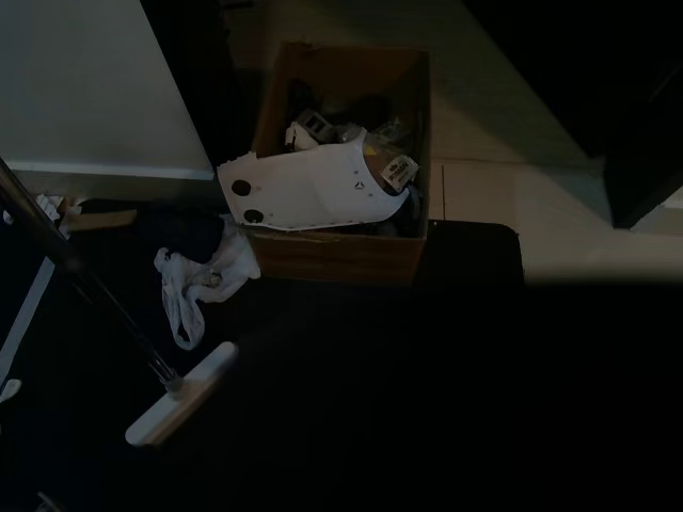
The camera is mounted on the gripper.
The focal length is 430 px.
Input: depth from camera for the stick @ 85,278
Use centimeters. Tell me briefly.
Output: Maybe 30.7 centimeters.
Input: depth from camera for the point at 81,177
Use centimeters. Tell me briefly.
Output: Maybe 63.8 centimeters.
Input: depth from camera for the point at 60,258
Use centimeters. Tell me briefly.
Output: Maybe 28.5 centimeters.
